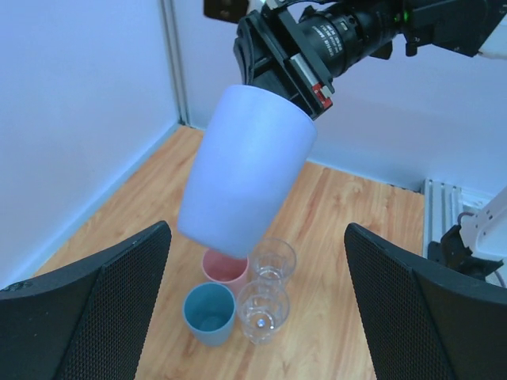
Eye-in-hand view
Work out how far the blue cup at x=210, y=302 is from the camera's viewpoint. Reply in plain English. Answer: About 50.4 cm from the camera.
Find the real distance, not the image one, between the blue cup at x=210, y=302 and the pink cup at x=227, y=271. Reply in plain English. Answer: 7.1 cm or so.
Not the length, the width: how wide is the blue cup at x=210, y=302? Reply in plain English. Answer: My estimate is 7.9 cm.
What's the z-distance of the pink cup at x=227, y=271 from the camera? Reply in plain English. Answer: I'd estimate 56.0 cm.
